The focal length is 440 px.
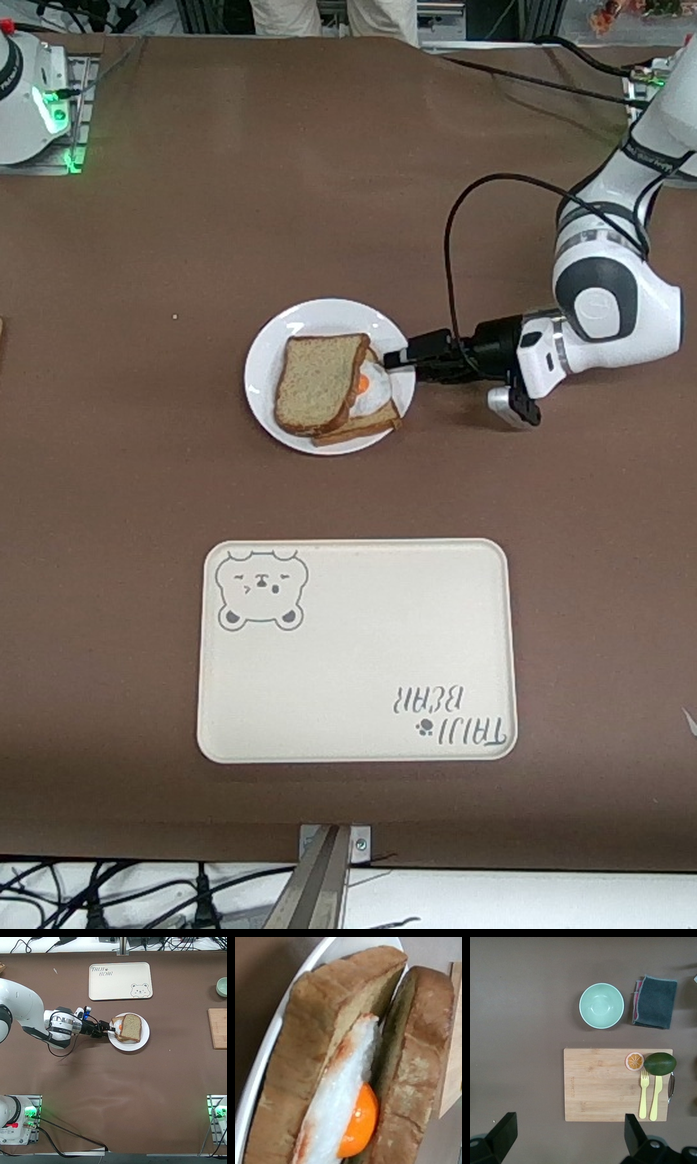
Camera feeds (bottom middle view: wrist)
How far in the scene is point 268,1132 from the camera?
14.4 centimetres

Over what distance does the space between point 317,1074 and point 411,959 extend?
311mm

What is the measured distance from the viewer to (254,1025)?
185 mm

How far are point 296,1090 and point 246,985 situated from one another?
0.058 meters

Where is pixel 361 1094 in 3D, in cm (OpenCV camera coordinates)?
(0.5, 1.8, 18.0)

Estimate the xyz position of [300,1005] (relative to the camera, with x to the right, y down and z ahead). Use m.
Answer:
(-0.015, -0.014, 0.134)

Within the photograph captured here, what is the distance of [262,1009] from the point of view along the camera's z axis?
190 mm

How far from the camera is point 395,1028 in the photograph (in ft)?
0.653

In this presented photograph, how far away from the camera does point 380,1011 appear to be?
203 mm

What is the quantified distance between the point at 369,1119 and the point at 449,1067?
0.550 metres

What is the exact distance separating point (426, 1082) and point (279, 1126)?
69mm

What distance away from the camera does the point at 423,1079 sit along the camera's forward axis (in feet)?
0.605

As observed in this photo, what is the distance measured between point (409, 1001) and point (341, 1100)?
2.34 inches

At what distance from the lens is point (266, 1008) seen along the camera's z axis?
19.4 centimetres

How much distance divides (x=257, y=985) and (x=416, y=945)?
0.284 m

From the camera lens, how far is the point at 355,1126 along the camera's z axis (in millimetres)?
177

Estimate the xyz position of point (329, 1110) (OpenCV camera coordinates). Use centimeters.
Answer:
(-0.7, 2.2, 15.6)

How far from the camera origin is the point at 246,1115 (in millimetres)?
121
